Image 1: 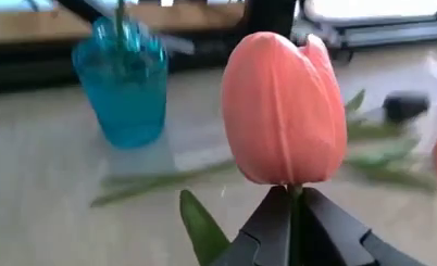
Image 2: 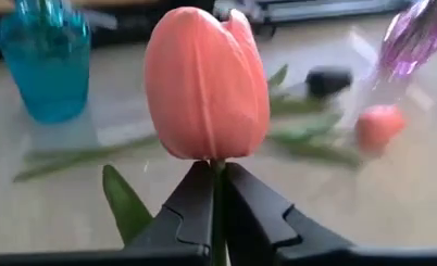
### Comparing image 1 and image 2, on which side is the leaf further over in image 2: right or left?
Left.

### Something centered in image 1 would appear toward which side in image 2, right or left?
Left.

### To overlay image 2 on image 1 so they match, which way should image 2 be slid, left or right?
Right.

